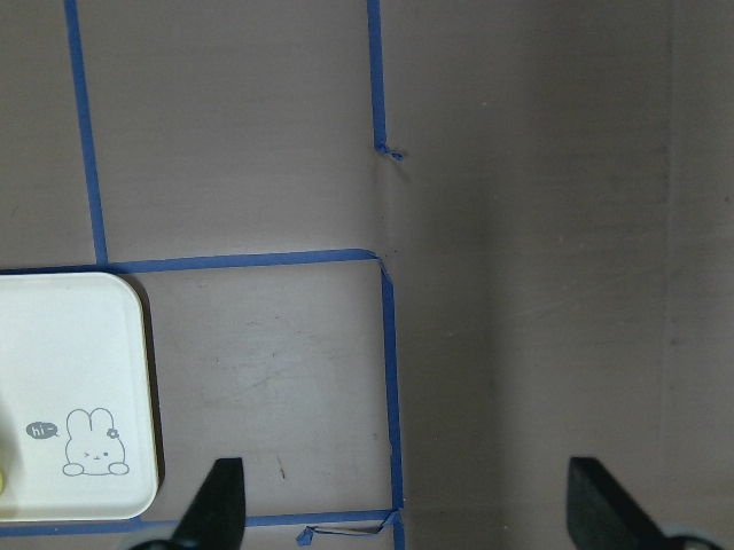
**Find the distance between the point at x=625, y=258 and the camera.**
Looks like 45.1 cm.

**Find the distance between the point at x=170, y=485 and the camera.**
Looks like 48.2 cm.

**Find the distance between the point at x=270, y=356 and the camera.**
Looks like 46.4 cm.

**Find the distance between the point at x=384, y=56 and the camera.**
Looks like 42.7 cm.

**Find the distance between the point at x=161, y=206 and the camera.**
Looks like 44.5 cm.

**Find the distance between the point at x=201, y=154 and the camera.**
Looks like 43.9 cm.

